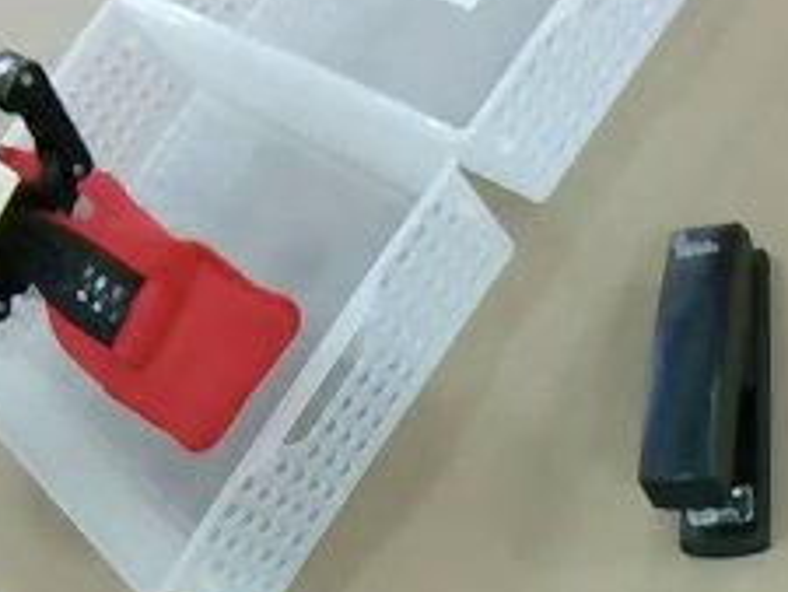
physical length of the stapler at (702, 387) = 12 cm
